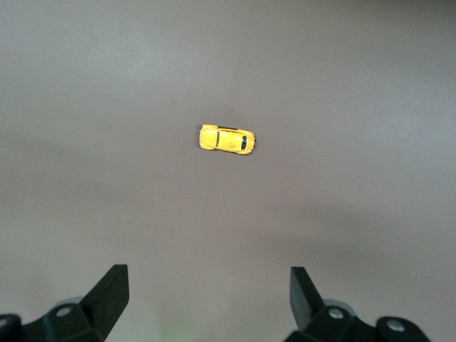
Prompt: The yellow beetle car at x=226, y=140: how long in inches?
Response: about 4.3 in

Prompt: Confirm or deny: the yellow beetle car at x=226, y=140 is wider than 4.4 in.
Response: no

